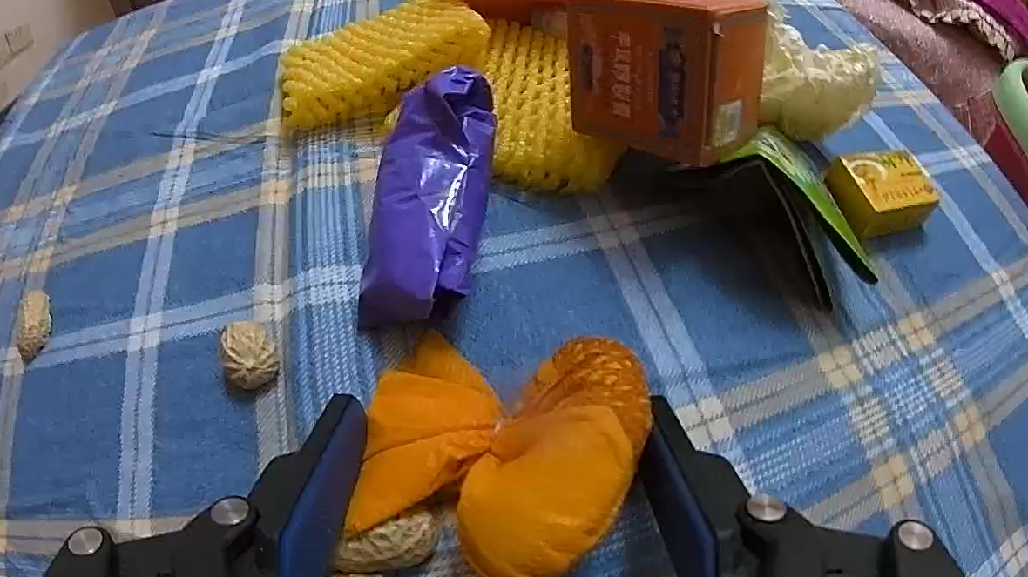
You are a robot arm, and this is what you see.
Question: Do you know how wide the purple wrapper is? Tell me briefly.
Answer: 3.1 cm or so.

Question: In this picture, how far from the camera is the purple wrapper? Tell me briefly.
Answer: About 14.3 cm from the camera.

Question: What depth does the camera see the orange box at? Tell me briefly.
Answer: 13.0 cm, roughly.

